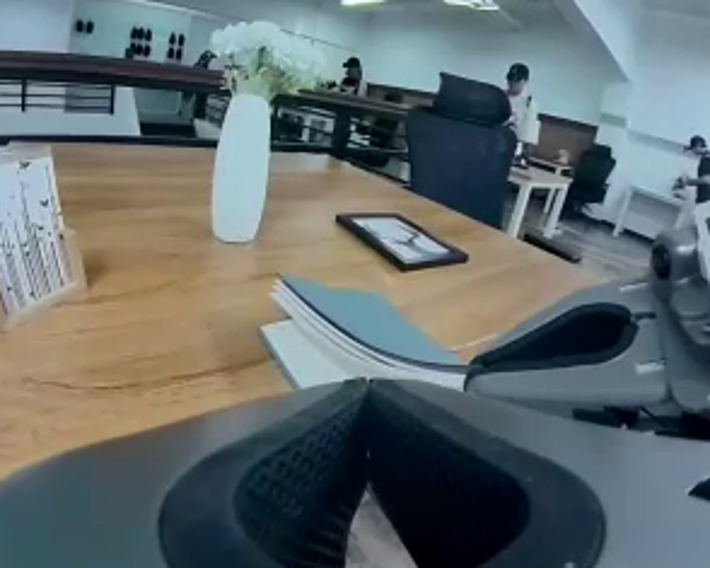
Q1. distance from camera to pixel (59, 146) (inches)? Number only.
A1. 28

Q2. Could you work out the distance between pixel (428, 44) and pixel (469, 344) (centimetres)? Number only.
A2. 619

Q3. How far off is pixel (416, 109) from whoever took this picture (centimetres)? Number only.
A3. 119

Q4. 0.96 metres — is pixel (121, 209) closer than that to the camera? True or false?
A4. True.

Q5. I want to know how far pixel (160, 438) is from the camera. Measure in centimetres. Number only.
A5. 8

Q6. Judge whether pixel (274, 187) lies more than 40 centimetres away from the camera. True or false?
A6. True.

